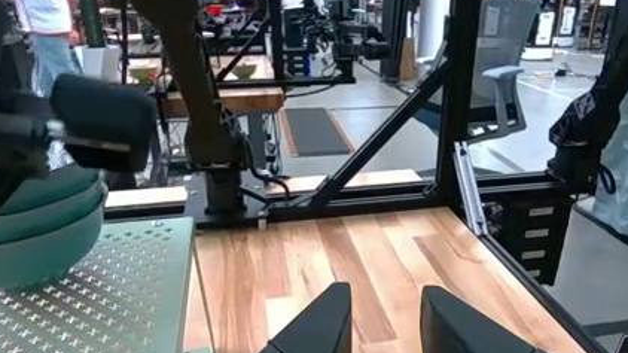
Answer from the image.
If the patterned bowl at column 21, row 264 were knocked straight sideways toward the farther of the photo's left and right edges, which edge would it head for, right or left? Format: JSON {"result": "right"}
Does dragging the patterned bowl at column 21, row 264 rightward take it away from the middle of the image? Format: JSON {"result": "no"}
